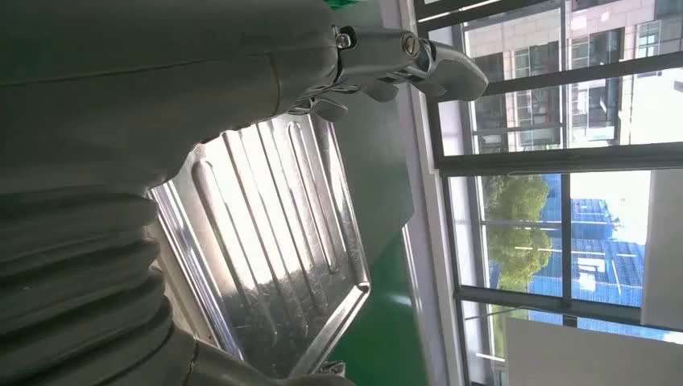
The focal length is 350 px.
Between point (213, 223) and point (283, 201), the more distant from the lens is point (283, 201).
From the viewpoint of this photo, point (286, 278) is thirteen inches away.
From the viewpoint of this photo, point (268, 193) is twelve inches away.
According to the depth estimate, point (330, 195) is fifteen inches from the camera.
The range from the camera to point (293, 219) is thirteen inches.
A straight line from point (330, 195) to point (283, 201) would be three inches long.
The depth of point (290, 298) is thirteen inches.
